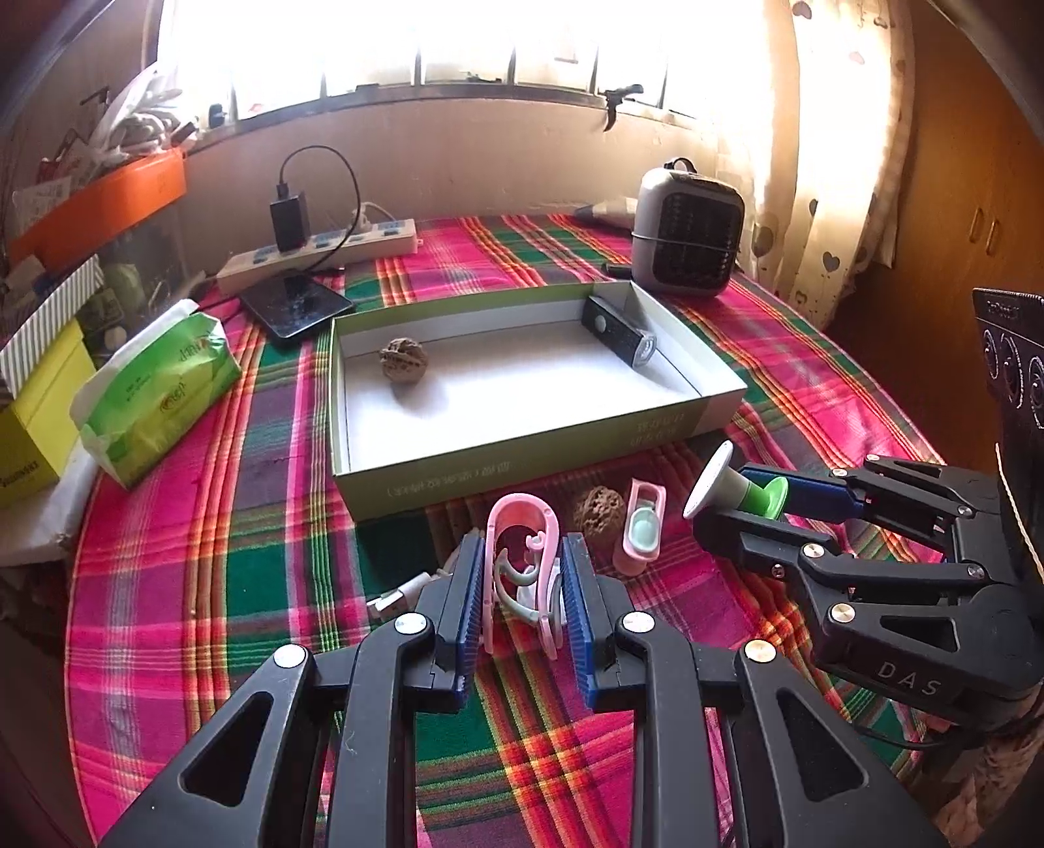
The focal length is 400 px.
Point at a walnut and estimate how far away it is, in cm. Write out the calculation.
Location: (404, 360)
Endpoints: (380, 360), (428, 360)
Span in the image = 428 - 380 = 48 px
Actual span ≈ 3.1 cm
Depth = focal length · actual span / span in the image = 400 · 3.1 / 48 = 25.8 cm
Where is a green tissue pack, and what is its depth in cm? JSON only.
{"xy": [190, 346], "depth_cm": 21.5}
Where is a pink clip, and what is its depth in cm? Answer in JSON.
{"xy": [643, 525], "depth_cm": 17.0}
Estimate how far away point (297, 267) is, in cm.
37.9
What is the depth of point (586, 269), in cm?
41.2
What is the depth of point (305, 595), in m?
0.157
